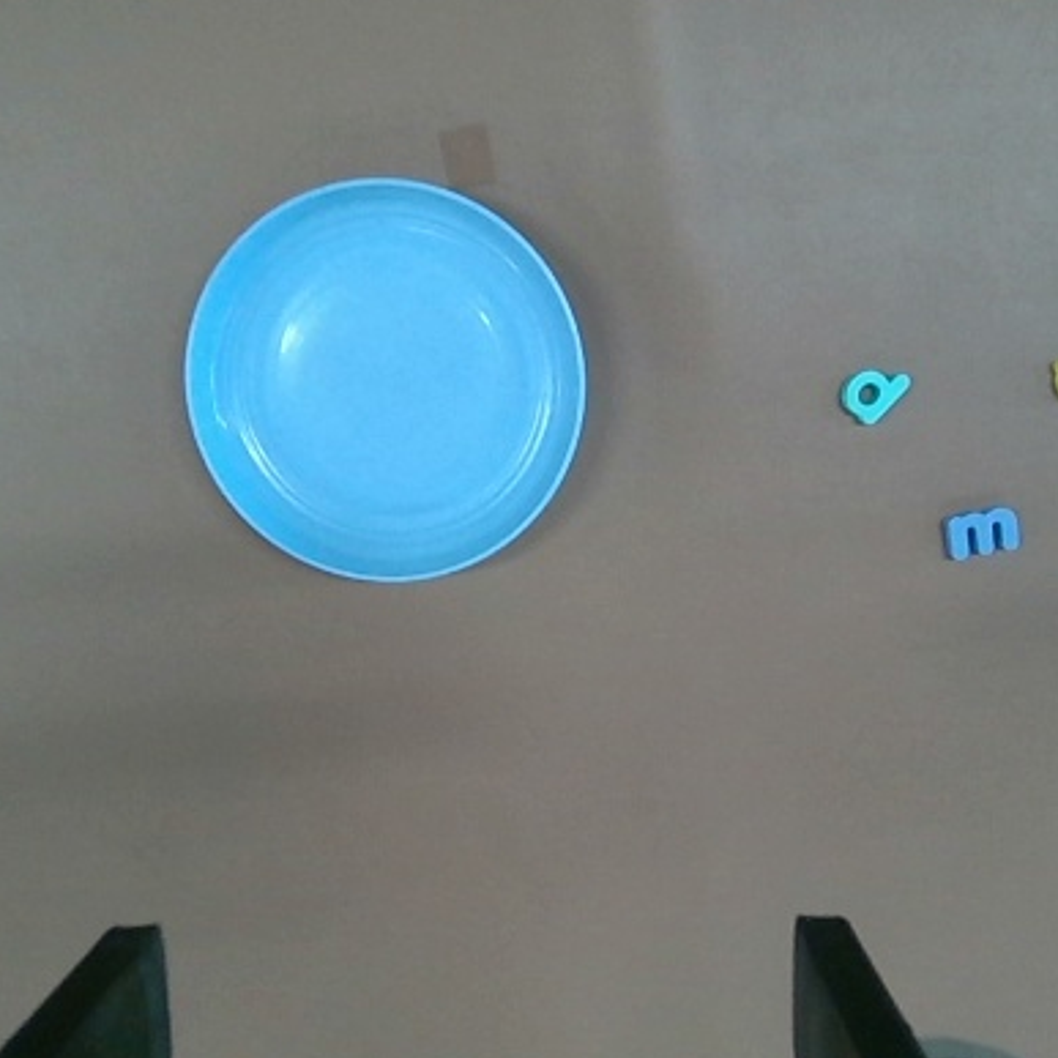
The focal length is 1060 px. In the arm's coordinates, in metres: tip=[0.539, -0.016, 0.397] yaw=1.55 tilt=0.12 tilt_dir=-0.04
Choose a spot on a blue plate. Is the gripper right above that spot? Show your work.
Blue plate: at (384, 351)
Going straight down, the gripper lands at: (533, 506)
Gap right in the picture ≈ -0.075 m
Gap up in the picture ≈ 0.078 m
Picture right, in the arm's axes = (cos(yaw), sin(yaw)) = (cos(1.55), sin(1.55)) = (0.021, 1.000)
Picture up, in the arm's axes = (-sin(yaw), cos(yaw)) = (-1.000, 0.021)
Move = gap right * picture right + gap up * picture up = -0.075 * (0.021, 1.000) + 0.078 * (-1.000, 0.021) = (-0.080, -0.073) m
Target = tip + move = (0.539, -0.016) + (-0.080, -0.073) = (0.459, -0.089) m
Length of the move = sqrt((-0.080)^2 + (-0.073)^2) = 0.108 m
Lined up (within 0.02 m)? 0.108 >= 0.02, so no
